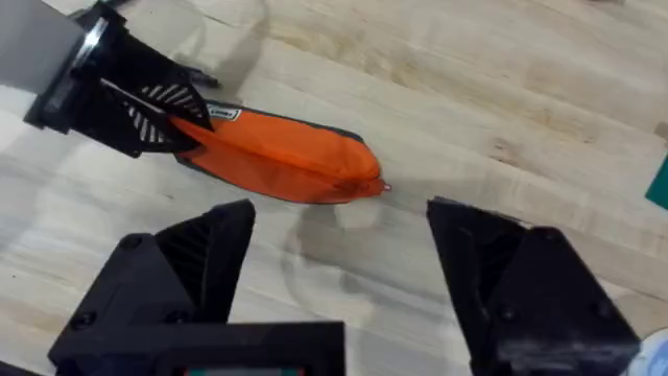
required jaw opening for the bag (mm)	82
depth at the bag (mm)	352
the bag maximum length (mm)	187
